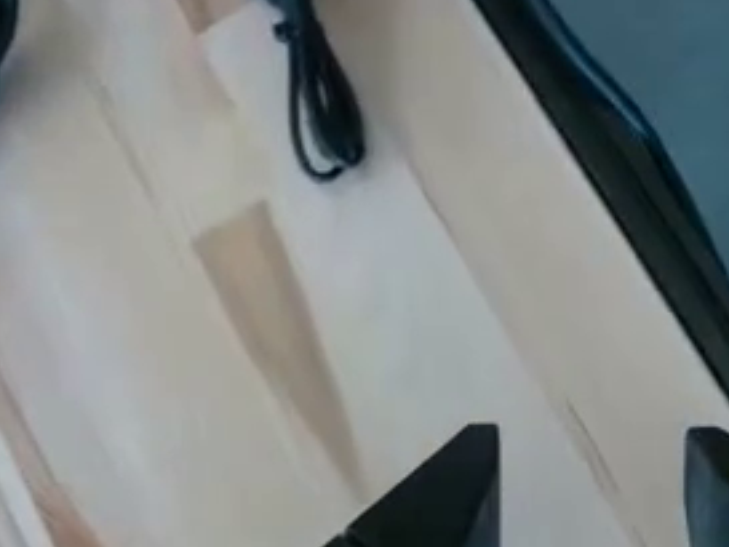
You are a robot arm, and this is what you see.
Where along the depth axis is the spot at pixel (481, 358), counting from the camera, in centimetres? about 30.3 cm
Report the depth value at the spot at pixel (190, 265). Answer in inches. about 13.2 in
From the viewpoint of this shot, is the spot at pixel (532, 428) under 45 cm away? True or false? true
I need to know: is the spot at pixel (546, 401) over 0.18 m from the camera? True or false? true
